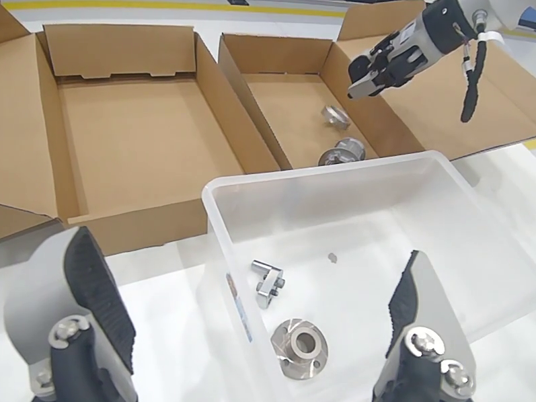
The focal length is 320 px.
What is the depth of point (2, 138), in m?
0.310
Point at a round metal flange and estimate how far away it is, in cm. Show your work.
Location: (298, 343)
Opposite edges: (290, 319), (311, 376)
Span in the image = √((311 − 290)² + (376 − 319)²) = 61 px
True span ≈ 5.6 cm
Distance = focal length × true span ÷ span in the image = 320 × 5.6 ÷ 61 = 29.4 cm
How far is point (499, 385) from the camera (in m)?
0.334
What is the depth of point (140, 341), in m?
0.294
